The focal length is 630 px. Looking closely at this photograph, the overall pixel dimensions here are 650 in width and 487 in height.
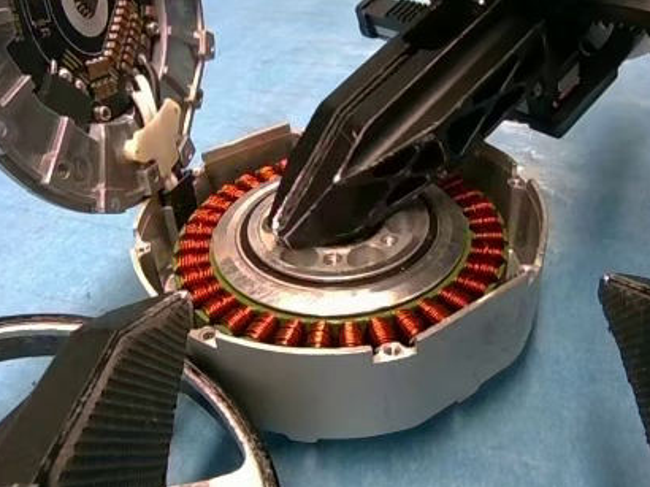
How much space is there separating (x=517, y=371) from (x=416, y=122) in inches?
2.59

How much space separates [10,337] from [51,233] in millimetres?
89

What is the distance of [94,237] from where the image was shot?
0.199m

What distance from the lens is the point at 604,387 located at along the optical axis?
0.484ft

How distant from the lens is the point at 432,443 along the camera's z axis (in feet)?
0.451

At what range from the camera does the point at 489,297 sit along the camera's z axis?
0.118 metres

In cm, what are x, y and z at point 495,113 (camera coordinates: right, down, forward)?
(4.1, -3.0, 14.5)

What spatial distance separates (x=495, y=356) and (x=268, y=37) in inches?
10.17

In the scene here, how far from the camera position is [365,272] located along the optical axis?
0.438 ft

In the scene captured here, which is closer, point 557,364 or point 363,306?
point 363,306

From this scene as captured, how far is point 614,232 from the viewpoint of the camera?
19.5 cm

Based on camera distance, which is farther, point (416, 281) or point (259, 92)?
point (259, 92)

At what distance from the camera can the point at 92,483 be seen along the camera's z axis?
70mm

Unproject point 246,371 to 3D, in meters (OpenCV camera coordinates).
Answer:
(-0.014, 0.024, 0.116)

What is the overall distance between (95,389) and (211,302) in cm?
5.8

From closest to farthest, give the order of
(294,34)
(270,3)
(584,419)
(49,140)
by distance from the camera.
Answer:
(49,140)
(584,419)
(294,34)
(270,3)

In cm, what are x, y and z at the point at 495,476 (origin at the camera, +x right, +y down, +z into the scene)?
(3.6, 4.9, 13.2)

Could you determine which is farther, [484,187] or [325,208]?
[484,187]

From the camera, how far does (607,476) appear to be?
0.129 m

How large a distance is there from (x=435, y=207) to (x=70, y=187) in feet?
0.267

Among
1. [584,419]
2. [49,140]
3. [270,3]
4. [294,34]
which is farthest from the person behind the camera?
[270,3]

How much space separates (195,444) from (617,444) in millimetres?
91

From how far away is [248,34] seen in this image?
0.346m
